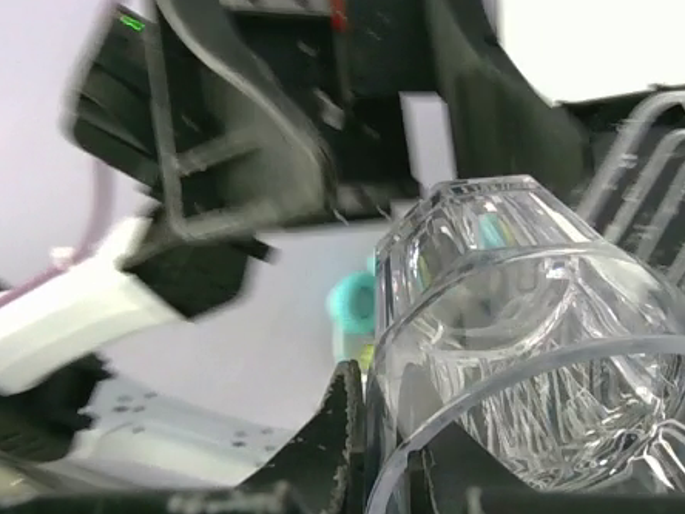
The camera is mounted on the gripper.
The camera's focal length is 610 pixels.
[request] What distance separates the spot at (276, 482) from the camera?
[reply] The spot at (276, 482) sits about 7.7 cm away.
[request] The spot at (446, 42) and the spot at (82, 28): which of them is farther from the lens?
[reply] The spot at (82, 28) is the farther one.
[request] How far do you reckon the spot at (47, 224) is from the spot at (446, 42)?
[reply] Roughly 66.4 cm in a straight line.
